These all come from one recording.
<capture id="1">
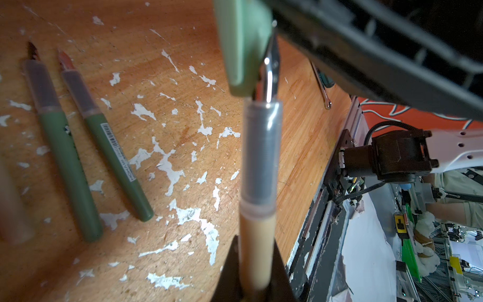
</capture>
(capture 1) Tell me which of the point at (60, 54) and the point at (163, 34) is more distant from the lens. The point at (163, 34)
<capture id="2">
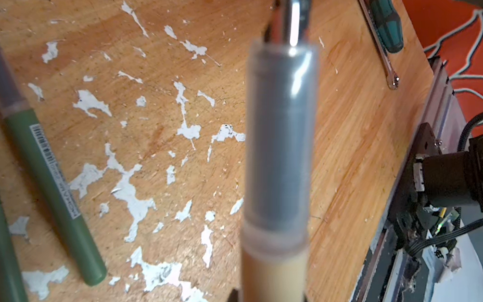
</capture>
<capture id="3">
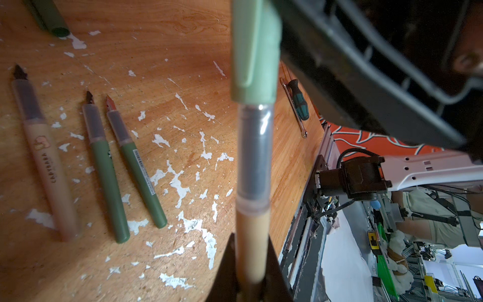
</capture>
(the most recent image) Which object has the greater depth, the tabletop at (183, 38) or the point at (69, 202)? The tabletop at (183, 38)
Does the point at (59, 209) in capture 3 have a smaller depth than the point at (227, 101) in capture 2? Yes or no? Yes
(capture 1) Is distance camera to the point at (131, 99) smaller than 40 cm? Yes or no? Yes
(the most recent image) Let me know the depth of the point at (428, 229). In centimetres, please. 108.2 cm
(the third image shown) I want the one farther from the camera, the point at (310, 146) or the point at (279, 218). The point at (310, 146)
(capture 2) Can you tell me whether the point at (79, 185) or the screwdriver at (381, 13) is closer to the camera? The point at (79, 185)
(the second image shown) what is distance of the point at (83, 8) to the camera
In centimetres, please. 17.8 cm
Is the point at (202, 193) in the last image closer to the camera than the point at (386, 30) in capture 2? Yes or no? Yes
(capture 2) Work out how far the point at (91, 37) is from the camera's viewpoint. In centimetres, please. 17.9 cm
